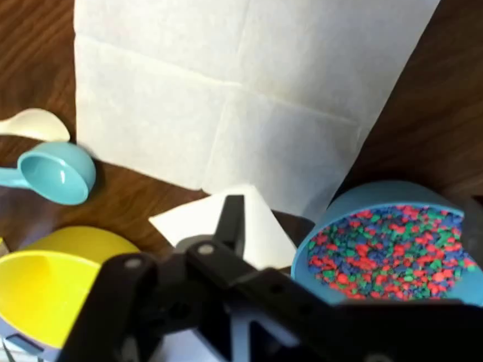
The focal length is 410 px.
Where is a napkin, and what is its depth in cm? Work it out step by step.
Pixel: (246, 76)
Endpoints: (76, 92), (390, 92)
Span in pixels = 390 - 76 = 314 px
True span ~ 25.3 cm
Depth = focal length * true span / span in pixels = 410 * 25.3 / 314 = 33.0 cm
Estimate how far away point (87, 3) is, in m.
0.290
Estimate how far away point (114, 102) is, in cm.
33.7
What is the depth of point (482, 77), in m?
0.302
